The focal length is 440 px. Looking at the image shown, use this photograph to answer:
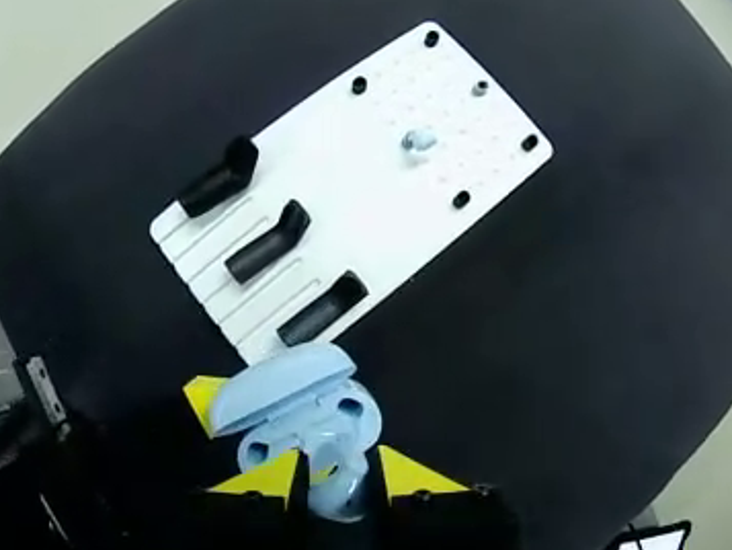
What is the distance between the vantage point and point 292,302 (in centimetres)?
30.9

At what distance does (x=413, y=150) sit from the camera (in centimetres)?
32.4

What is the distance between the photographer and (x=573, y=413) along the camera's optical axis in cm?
31.7

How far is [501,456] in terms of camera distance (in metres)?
0.311

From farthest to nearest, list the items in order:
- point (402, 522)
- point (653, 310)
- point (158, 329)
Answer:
point (653, 310) → point (158, 329) → point (402, 522)

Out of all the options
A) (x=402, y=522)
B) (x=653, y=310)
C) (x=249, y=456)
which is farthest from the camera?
(x=653, y=310)

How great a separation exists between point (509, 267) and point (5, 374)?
43.2 cm

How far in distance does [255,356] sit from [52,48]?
413mm

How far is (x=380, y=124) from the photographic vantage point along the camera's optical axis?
325 millimetres

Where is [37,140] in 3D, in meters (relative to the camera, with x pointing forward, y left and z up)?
(0.317, 0.314, 0.136)

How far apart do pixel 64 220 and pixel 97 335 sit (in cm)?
10.7

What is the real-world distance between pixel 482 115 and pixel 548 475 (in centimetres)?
30.2

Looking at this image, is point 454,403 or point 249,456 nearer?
point 249,456

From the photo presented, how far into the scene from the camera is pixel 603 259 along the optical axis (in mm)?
330

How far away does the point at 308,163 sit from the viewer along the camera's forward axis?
1.046ft

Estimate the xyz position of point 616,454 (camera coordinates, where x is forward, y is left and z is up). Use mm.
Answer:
(317, -225, -157)

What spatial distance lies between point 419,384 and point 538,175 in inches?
7.65

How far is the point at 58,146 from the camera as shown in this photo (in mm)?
317

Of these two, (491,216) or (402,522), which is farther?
(491,216)

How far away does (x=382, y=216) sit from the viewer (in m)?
0.318

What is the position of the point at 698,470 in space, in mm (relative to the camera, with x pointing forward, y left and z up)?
(718, -789, -445)

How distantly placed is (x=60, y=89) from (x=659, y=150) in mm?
597
